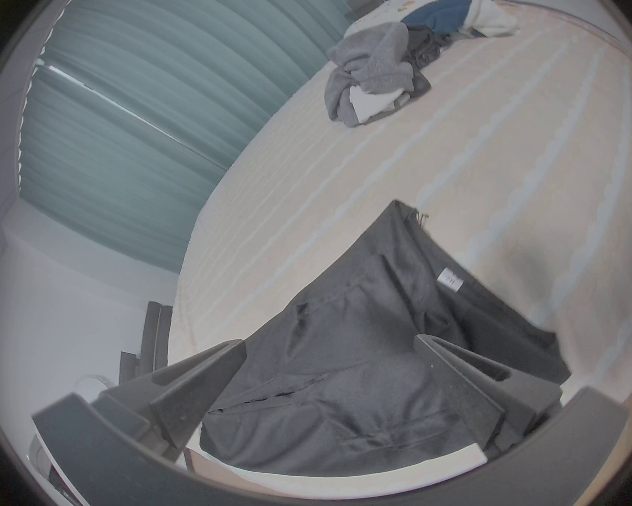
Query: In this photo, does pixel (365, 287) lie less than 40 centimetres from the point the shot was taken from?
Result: Yep
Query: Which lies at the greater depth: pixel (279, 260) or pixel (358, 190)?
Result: Pixel (279, 260)
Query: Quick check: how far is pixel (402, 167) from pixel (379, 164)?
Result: ~3.8 centimetres
